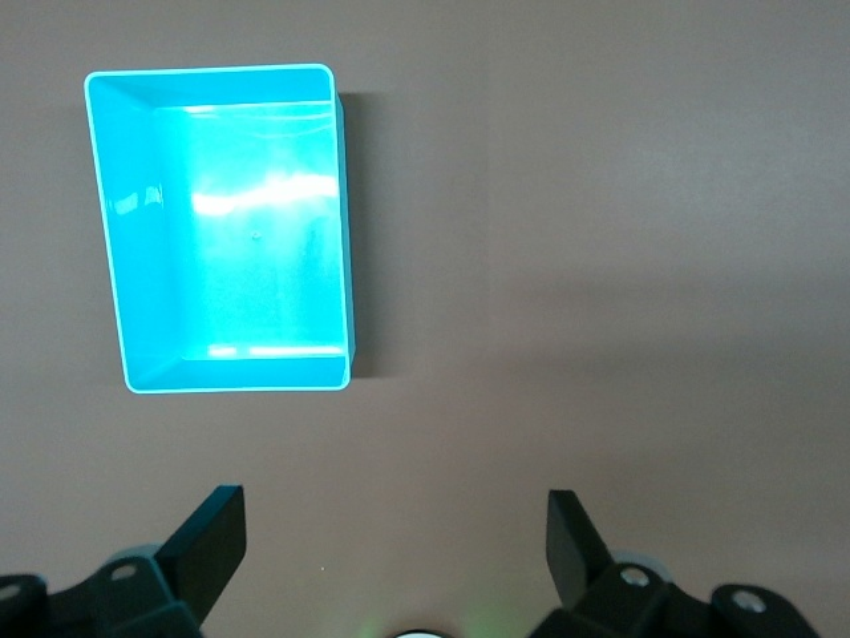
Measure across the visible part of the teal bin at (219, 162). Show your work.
Actual size ≈ 32.4 cm
Edges: (212, 67), (228, 390)
Size in pixels = sqrt((228 - 212)^2 + (390 - 67)^2) = 323 px
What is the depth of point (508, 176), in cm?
59.5
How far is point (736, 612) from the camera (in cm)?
9.4
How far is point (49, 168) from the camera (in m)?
0.597
